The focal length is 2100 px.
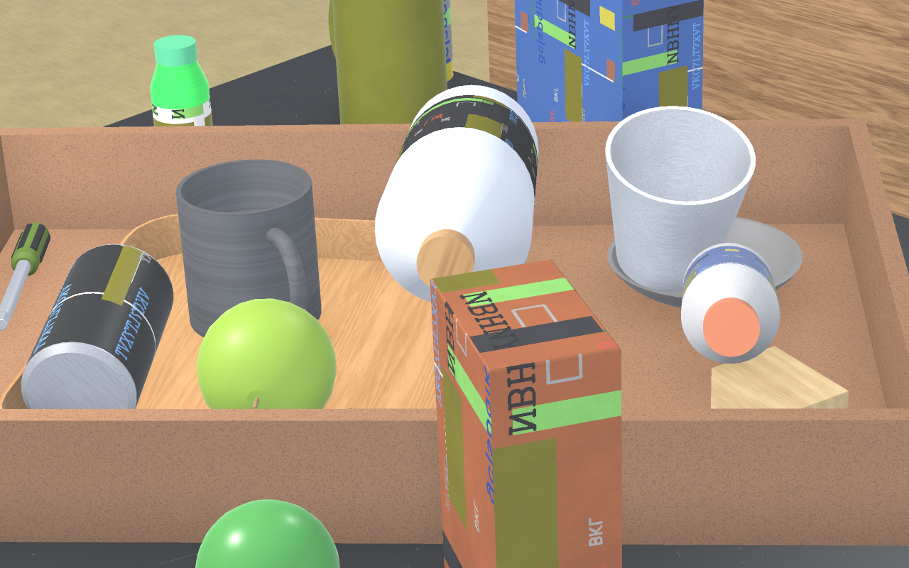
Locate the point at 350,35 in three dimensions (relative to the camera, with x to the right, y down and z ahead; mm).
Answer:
(-78, -185, 1567)

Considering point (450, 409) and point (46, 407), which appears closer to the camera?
point (450, 409)

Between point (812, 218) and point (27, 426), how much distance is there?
1.932 feet

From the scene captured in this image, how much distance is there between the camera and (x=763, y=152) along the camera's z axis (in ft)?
4.634

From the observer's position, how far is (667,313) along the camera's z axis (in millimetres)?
1324

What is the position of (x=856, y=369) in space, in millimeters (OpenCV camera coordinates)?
(239, 51, 1250)

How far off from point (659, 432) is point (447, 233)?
0.497 ft

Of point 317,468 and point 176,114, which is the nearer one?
point 317,468

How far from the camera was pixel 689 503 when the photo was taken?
1.085m

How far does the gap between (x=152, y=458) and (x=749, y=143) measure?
42.1 cm

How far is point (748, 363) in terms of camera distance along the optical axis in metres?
1.165

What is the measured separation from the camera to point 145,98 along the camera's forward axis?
3.405 m

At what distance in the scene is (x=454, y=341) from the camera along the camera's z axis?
3.185ft

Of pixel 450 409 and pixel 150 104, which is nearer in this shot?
pixel 450 409

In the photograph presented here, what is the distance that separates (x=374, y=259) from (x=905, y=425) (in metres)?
0.453

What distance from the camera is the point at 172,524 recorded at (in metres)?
1.113

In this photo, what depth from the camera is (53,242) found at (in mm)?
1455
